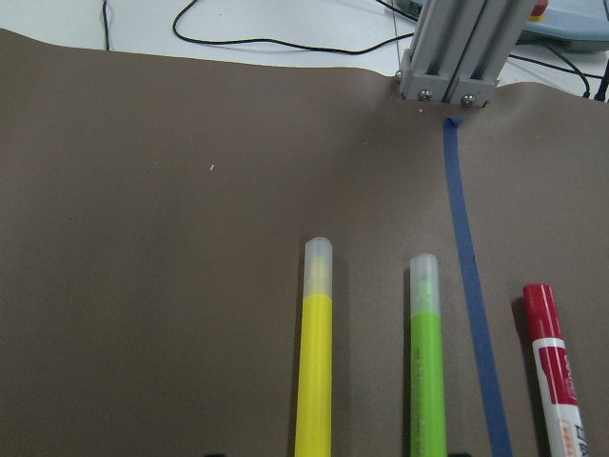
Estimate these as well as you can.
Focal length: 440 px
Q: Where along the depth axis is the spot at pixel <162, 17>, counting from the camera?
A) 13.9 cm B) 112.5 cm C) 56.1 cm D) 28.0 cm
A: C) 56.1 cm
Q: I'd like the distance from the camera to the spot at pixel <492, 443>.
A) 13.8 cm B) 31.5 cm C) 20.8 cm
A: C) 20.8 cm
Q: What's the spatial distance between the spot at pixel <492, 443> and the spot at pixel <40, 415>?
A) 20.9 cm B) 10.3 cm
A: A) 20.9 cm
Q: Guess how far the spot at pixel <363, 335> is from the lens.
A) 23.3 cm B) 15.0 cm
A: A) 23.3 cm
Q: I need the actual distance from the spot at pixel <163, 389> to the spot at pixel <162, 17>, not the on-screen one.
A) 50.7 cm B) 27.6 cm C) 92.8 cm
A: A) 50.7 cm
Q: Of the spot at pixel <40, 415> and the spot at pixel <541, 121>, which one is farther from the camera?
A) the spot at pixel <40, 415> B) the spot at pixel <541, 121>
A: B) the spot at pixel <541, 121>
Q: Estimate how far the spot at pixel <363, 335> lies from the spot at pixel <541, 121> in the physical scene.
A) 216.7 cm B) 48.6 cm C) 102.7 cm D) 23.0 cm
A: D) 23.0 cm
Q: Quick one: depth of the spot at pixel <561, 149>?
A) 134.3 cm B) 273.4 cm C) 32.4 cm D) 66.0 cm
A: C) 32.4 cm
